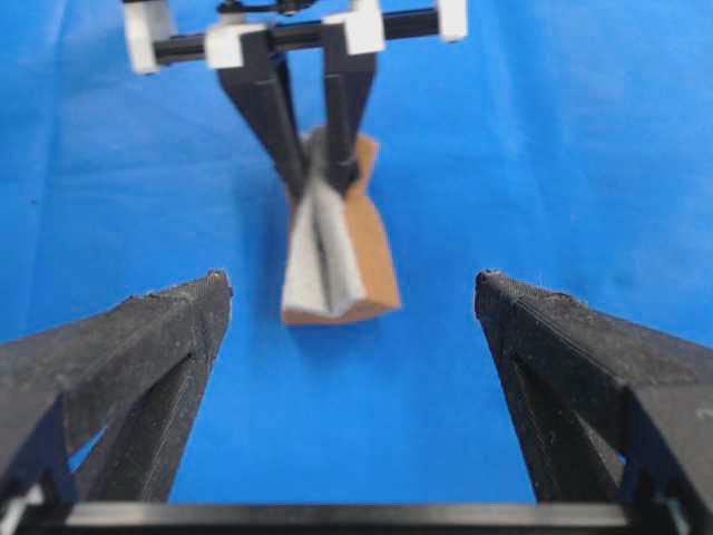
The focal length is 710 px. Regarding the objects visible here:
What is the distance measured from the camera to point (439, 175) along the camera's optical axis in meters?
0.385

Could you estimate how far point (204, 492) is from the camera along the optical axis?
329mm

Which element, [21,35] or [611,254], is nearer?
[611,254]

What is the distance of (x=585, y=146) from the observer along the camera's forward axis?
38.0 centimetres

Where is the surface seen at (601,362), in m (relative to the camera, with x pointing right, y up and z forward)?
(0.037, -0.014, 0.101)

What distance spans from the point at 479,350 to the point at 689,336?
0.317 ft

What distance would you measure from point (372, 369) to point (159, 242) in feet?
0.457

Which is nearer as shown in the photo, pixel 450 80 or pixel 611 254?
pixel 611 254

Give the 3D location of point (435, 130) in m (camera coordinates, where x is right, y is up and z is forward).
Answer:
(0.051, 0.074, 0.398)

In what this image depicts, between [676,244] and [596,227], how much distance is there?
3.9 centimetres

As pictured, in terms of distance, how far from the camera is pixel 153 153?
0.416 meters

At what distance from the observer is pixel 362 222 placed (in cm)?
33.1

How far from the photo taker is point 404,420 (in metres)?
0.331

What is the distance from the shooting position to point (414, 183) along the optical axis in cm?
38.5

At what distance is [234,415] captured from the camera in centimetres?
34.3

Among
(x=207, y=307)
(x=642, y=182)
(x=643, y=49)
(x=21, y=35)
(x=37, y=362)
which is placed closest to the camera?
(x=37, y=362)

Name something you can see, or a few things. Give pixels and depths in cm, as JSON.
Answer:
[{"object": "sponge", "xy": [334, 251], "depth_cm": 31.3}]

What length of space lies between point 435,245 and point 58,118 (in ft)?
0.806
